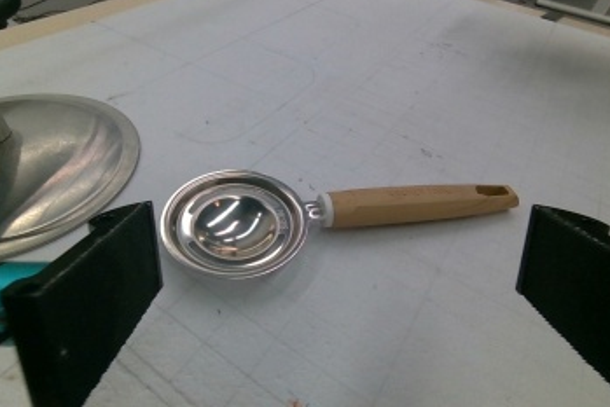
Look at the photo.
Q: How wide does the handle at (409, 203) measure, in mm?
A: About 20 mm.
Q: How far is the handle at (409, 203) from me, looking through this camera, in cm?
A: About 21 cm.
